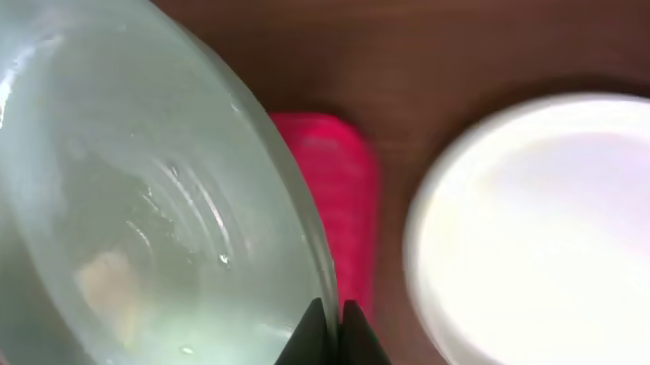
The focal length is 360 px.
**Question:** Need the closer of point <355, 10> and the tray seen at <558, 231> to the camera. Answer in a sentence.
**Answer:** Comparing point <355, 10> and the tray seen at <558, 231>, the smaller distance from the camera belongs to the tray seen at <558, 231>.

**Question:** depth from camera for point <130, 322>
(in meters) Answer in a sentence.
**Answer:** Point <130, 322> sits 0.138 m from the camera.

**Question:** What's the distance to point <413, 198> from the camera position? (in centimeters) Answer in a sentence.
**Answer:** The distance from the camera to point <413, 198> is 24.9 cm.

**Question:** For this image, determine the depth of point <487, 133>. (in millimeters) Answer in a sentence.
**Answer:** From the lens, point <487, 133> is about 205 mm away.

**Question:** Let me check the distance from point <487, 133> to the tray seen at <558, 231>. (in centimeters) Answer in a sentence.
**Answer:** The distance separating point <487, 133> and the tray seen at <558, 231> is roughly 7.1 cm.

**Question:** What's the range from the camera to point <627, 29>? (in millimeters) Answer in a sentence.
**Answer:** The camera is separated from point <627, 29> by 202 mm.

